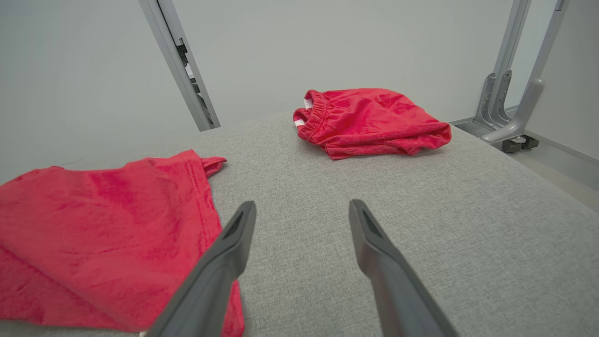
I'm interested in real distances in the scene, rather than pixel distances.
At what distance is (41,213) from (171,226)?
10.2 cm

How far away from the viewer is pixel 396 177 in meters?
0.234

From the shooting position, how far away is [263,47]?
0.635 metres

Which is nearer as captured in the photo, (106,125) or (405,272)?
(405,272)

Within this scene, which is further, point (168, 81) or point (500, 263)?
point (168, 81)

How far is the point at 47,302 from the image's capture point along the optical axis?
6.08 inches

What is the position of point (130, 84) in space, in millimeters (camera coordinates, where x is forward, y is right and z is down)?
(604, -439, -222)

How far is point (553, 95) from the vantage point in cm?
66.6

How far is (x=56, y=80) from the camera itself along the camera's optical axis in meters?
0.556

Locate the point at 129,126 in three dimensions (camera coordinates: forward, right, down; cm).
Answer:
(66.0, -48.0, -12.3)

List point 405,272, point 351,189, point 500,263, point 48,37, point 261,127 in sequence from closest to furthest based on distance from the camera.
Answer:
point 405,272 < point 500,263 < point 351,189 < point 261,127 < point 48,37

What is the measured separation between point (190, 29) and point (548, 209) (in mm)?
726

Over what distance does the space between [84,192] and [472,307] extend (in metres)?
0.323

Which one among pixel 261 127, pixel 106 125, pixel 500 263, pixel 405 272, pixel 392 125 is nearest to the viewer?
pixel 405 272

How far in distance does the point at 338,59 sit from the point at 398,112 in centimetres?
46.6

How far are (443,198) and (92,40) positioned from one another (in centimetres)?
77.3

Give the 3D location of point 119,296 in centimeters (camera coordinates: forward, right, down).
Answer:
(14.4, -11.3, 8.1)

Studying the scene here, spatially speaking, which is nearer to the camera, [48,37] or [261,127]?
[261,127]

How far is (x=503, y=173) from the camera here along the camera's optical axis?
22.2cm

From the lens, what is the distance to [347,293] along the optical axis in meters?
0.156

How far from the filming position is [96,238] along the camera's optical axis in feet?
0.599

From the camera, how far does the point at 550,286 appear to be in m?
0.135

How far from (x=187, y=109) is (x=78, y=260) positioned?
58.8 centimetres
